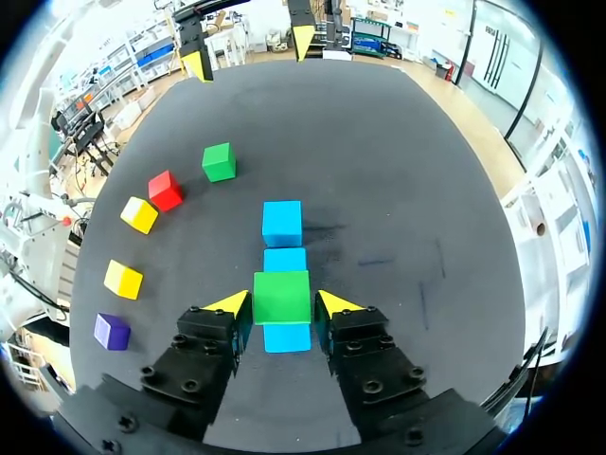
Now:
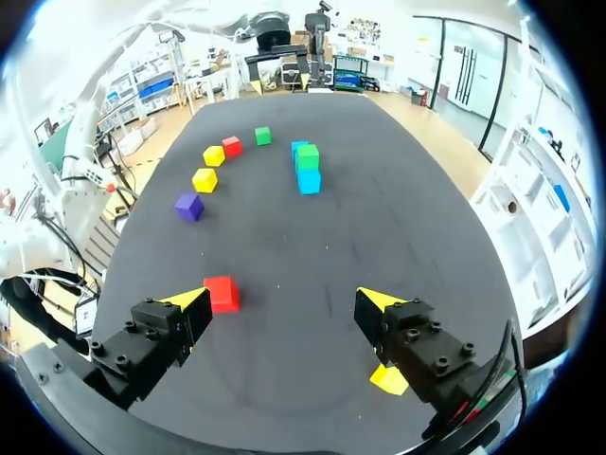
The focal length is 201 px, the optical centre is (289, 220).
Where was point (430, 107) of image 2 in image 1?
[455, 83]
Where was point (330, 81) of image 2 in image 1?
[348, 44]
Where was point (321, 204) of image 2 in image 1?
[306, 371]
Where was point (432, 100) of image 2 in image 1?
[458, 77]
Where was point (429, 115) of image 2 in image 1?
[453, 91]
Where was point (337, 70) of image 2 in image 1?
[355, 33]
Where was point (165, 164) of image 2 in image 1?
[100, 206]
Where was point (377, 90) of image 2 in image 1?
[399, 58]
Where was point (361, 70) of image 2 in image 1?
[382, 35]
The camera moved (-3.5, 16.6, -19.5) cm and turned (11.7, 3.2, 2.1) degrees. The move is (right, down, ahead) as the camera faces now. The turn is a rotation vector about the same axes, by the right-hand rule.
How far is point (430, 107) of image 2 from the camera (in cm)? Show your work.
Match in image 1: (455, 83)
Lens distortion: too large to triangulate
Depth: about 305.5 cm
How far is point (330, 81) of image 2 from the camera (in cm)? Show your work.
Match in image 1: (348, 44)
Lens distortion: too large to triangulate
Depth: about 314.8 cm
